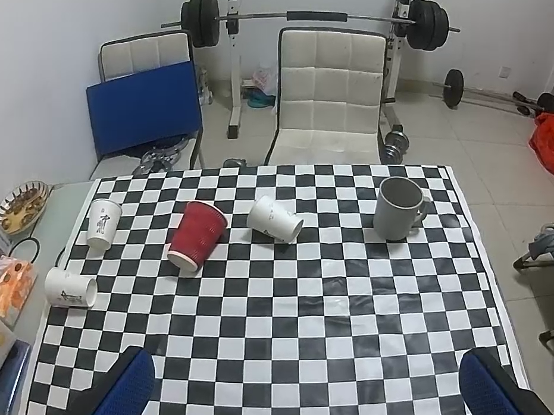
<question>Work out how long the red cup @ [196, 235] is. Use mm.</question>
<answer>130 mm</answer>
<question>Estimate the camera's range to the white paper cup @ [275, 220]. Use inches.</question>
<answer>26.6 in</answer>
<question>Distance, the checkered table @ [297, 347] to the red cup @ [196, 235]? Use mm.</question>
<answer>263 mm</answer>
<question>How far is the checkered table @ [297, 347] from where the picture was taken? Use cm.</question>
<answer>58.1 cm</answer>
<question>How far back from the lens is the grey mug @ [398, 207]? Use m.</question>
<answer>0.651 m</answer>
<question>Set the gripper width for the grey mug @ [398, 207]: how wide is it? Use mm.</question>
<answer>84 mm</answer>
